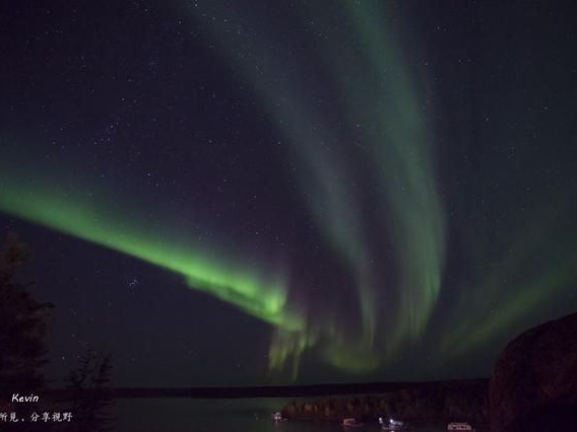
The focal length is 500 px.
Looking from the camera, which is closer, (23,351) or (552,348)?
(552,348)

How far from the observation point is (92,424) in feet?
70.3

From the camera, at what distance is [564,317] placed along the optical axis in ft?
59.2

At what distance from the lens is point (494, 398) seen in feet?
62.5

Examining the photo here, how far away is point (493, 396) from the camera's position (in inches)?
756

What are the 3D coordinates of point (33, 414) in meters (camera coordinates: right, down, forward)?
(-11.06, 8.60, 21.49)

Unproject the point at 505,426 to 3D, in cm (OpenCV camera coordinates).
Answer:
(771, 749, 1764)

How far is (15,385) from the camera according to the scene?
825 inches

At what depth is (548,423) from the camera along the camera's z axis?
16.0 meters

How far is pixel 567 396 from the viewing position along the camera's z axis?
15688 mm

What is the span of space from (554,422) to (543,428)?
40 cm

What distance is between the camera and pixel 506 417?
17.8 meters

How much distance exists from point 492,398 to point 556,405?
351 centimetres

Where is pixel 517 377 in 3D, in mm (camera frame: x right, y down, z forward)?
(8349, 5903, 18078)

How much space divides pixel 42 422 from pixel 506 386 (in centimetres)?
1926

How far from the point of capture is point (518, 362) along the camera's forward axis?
723 inches

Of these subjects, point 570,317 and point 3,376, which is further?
point 3,376

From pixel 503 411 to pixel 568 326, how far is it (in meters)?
3.90

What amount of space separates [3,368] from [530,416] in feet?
68.0

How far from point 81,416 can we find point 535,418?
726 inches

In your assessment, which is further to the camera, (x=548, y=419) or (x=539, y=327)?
(x=539, y=327)
